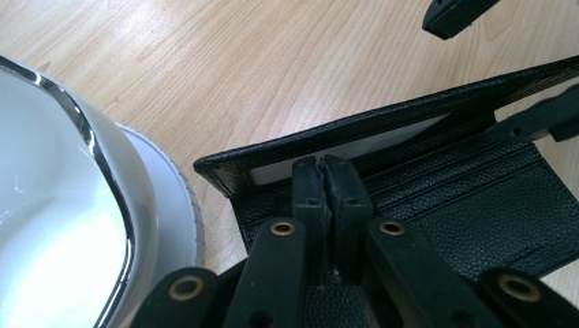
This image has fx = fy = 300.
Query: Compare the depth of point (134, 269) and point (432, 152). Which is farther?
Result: point (432, 152)
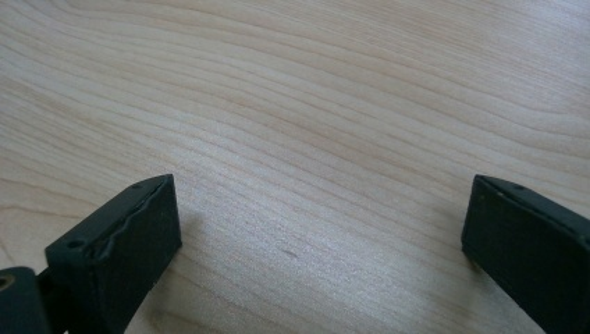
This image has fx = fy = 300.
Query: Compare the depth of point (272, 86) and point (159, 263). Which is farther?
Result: point (272, 86)
